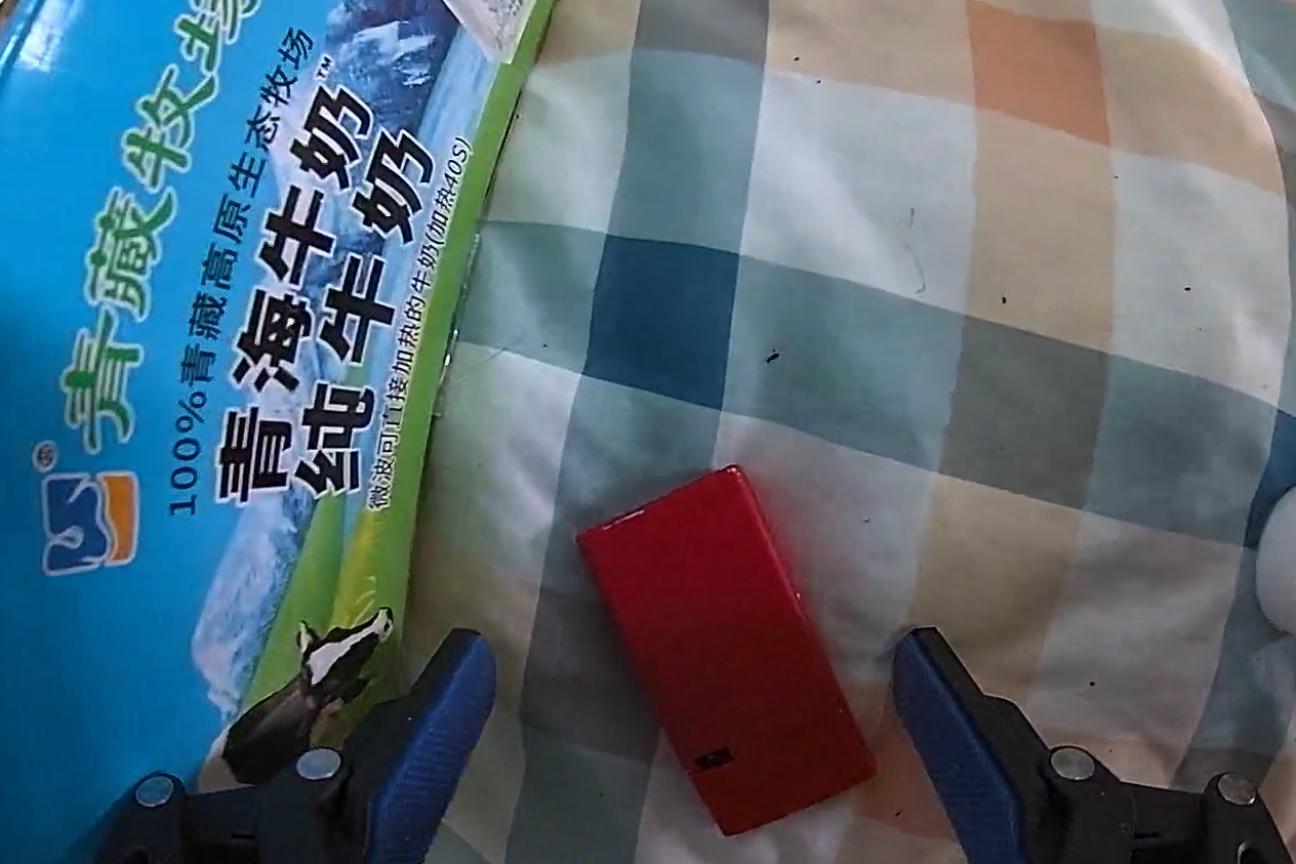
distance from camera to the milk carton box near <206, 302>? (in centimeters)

That's 6.4 cm.

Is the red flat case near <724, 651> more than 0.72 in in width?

Yep.

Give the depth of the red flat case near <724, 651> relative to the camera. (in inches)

Looks like 4.3 in.

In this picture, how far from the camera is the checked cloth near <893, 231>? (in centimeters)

10.8 cm.

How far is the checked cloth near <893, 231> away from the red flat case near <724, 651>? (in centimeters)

Around 8.3 cm.

